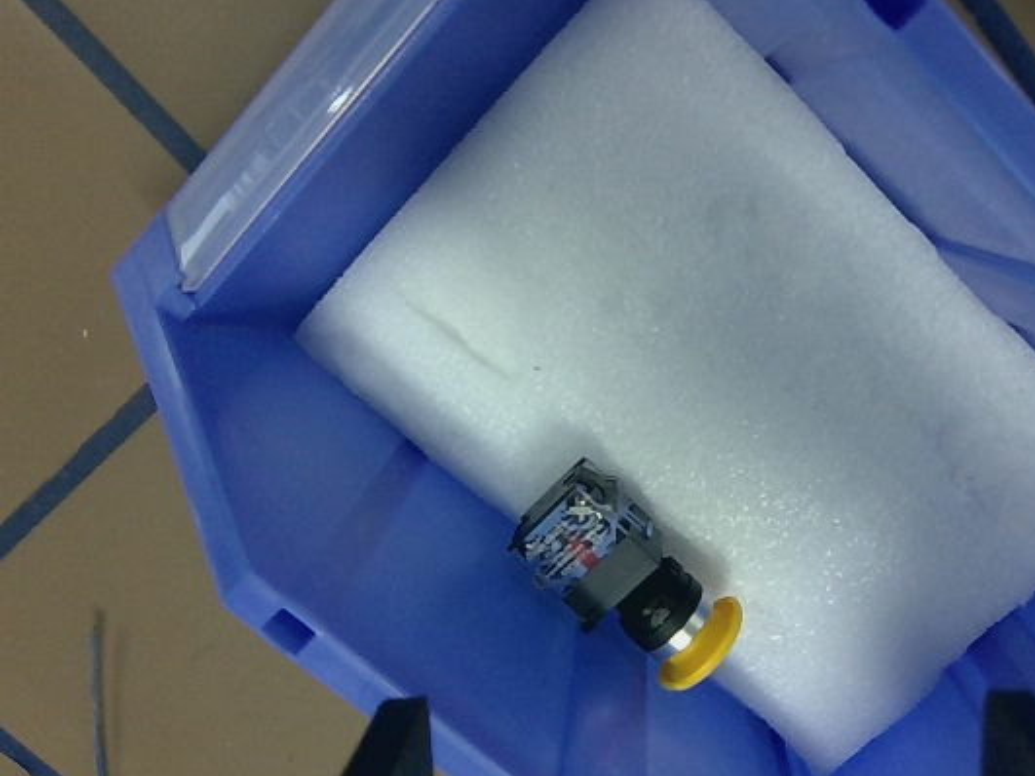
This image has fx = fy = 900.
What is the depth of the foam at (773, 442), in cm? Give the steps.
Real size ~ 25.4 cm
Opposite edges: (467, 136), (972, 641)
Size in pixels = sqrt((972 - 467)**2 + (641 - 136)**2) = 714 px
Depth = focal length * real size / size in pixels = 900 * 25.4 / 714 = 32.0 cm
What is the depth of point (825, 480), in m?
0.32
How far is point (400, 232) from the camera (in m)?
0.29
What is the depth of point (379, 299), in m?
0.30
